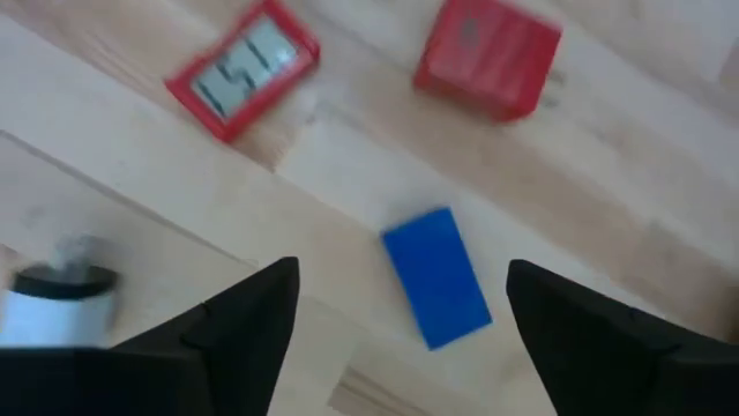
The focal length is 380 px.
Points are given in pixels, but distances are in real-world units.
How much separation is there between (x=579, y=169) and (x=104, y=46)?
23.7 centimetres

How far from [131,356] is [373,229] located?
145 mm

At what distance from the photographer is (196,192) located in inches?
6.76

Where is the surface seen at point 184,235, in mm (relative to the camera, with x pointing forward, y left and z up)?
(171, 85, -11)

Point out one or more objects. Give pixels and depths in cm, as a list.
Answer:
- blue block [438, 277]: 17.3 cm
- red display block [244, 69]: 16.0 cm

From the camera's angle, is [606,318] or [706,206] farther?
[706,206]

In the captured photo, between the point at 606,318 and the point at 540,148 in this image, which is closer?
the point at 606,318

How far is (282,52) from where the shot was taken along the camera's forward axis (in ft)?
0.531

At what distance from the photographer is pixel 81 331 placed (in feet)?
0.474

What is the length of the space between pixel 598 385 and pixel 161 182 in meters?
0.176

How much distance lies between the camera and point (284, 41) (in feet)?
0.533

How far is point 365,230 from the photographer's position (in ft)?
0.603

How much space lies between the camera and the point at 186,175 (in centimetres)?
17.1

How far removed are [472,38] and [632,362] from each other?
0.141m

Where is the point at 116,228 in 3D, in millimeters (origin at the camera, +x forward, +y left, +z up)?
(167, 114, -8)

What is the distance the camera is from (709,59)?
0.687 ft

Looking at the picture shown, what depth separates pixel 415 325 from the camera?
189 millimetres
